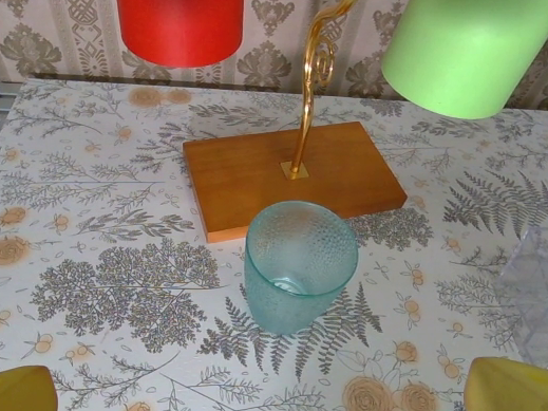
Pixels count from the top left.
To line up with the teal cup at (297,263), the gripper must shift right.
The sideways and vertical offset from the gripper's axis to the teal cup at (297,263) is 1.4 in to the right and 4.1 in down.
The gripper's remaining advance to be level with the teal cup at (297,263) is 9.1 in.
